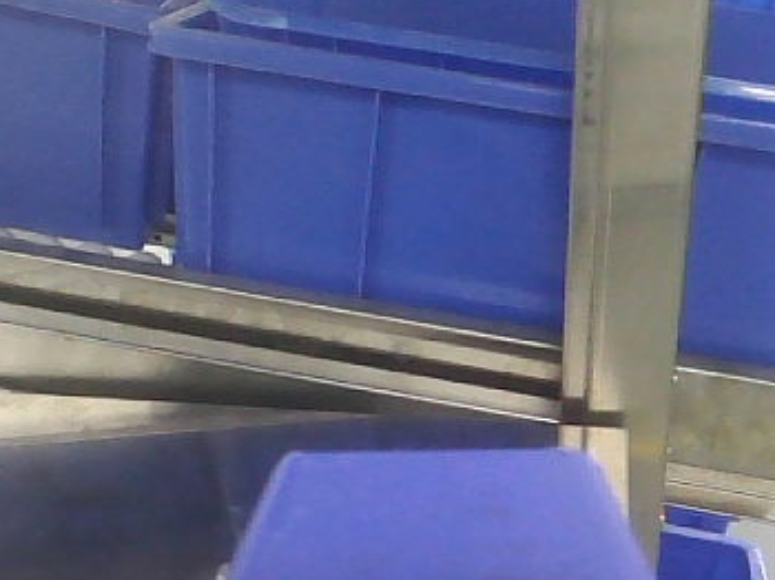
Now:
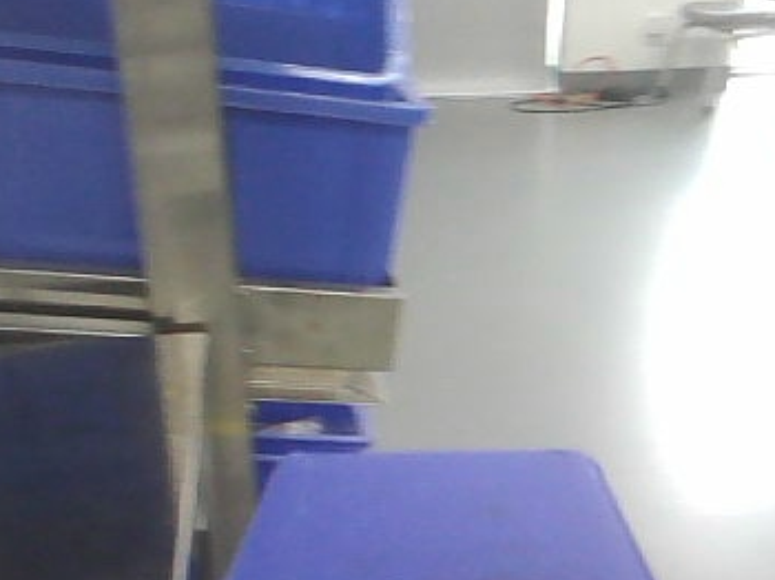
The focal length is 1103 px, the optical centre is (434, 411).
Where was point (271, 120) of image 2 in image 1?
[745, 158]
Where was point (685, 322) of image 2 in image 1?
out of view
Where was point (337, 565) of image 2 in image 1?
moved
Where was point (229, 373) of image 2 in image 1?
[648, 474]
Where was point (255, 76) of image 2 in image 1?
[736, 100]
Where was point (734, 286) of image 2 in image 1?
out of view
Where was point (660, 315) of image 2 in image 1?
out of view
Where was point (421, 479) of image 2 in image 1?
moved
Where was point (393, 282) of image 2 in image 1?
out of view
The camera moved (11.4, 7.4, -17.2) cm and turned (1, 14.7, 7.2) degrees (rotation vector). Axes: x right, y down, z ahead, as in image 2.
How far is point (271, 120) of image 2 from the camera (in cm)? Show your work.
Match in image 1: (745, 158)
Lens distortion: small
Without the rotation = (745, 158) rotated by (-1, -14.7, -7.2) degrees = (423, 168)
Parallax in x = 423 - 271 = 152 px
Pixels from centre = 423 - 434 = -11 px
Depth = (focal length × move right - pixels from centre × move ahead) / parallax = (1103 × 11.4 - (-11) × (-17.2)) / 152 = (12574.2 - 189.2) / 152 = 12385 / 152 = 81.5 cm
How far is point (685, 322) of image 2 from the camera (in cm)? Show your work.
Match in image 1: out of view, so can't triangulate
Depth by eye ≈ 260.5 cm
